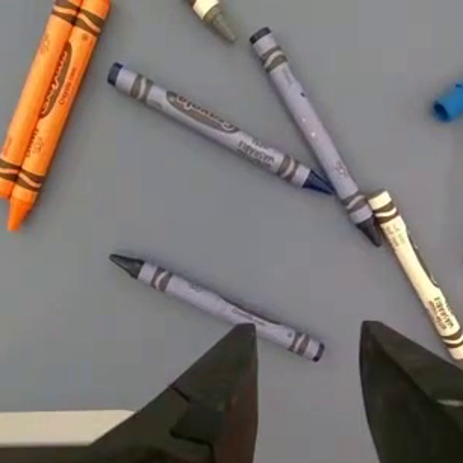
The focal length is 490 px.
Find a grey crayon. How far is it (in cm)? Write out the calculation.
Position in the image: (217, 307)
Edges: (111, 256), (321, 353)
Span in pixels = √((321 - 111)² + (353 - 256)²) = 231 px
True span ≈ 9.2 cm
Distance = focal length × true span / span in pixels = 490 × 9.2 / 231 = 19.5 cm
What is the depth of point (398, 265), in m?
0.200
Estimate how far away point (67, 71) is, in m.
0.175
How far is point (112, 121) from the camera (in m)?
0.185
